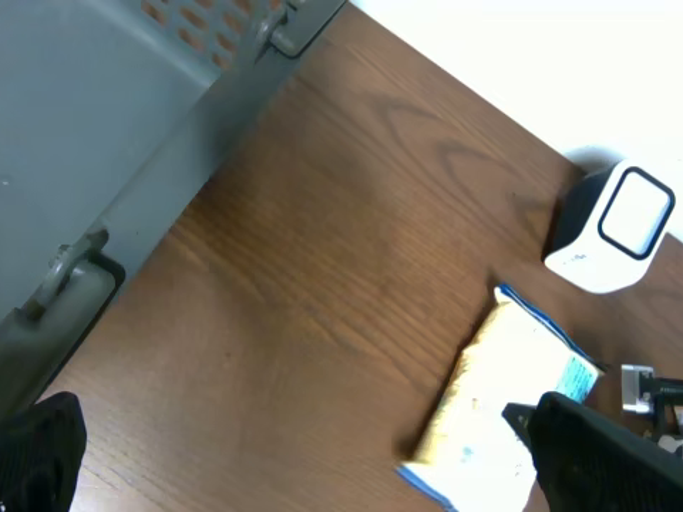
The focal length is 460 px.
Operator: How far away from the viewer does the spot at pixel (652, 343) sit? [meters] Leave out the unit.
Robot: 0.572
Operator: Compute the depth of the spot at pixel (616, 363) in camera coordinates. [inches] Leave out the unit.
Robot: 21.4
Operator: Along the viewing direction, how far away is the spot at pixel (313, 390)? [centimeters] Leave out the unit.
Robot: 40.6
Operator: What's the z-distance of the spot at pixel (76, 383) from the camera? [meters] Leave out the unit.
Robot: 0.336
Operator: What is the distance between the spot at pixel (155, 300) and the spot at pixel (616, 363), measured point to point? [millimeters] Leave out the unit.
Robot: 502
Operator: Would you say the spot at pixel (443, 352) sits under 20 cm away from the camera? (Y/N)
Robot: N
